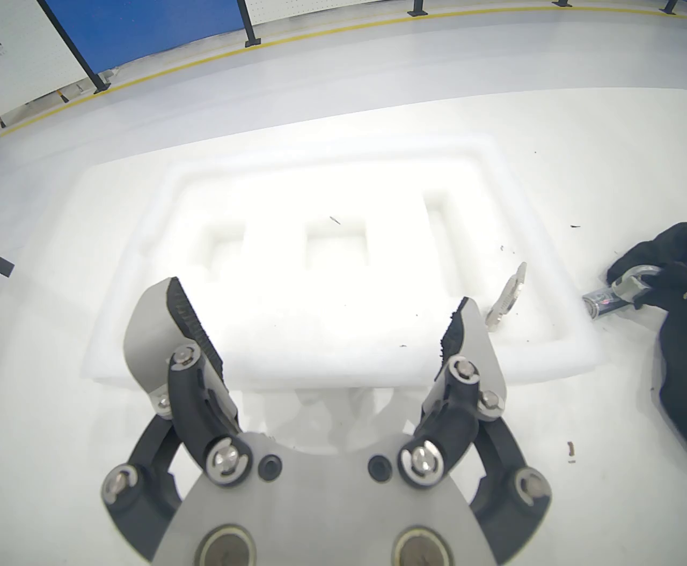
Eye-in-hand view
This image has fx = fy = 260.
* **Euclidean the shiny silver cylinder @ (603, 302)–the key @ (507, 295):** 9.0 cm.
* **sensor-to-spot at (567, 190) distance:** 23.3 cm.
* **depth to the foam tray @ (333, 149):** 22.4 cm.
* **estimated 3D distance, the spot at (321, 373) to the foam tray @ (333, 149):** 18.8 cm.
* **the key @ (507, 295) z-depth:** 14.1 cm.
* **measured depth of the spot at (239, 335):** 16.0 cm.
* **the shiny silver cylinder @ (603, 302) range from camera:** 16.3 cm.
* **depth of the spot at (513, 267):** 16.3 cm.
